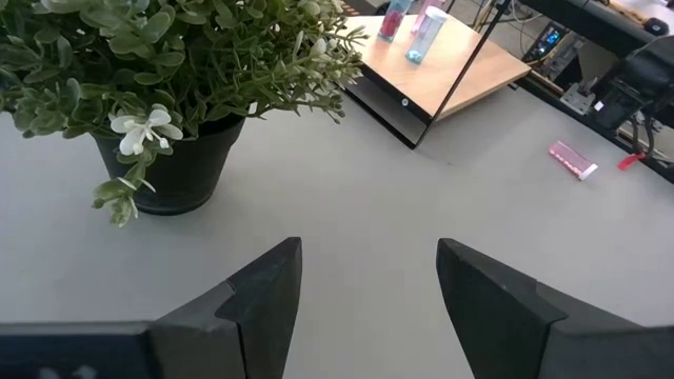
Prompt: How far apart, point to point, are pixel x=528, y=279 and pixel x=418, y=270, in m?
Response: 0.200 meters

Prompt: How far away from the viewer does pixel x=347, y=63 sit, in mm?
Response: 164 millimeters

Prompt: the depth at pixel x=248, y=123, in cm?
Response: 31.6 centimeters

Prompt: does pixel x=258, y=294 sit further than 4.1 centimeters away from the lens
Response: yep

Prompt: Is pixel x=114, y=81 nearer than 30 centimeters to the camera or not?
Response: yep

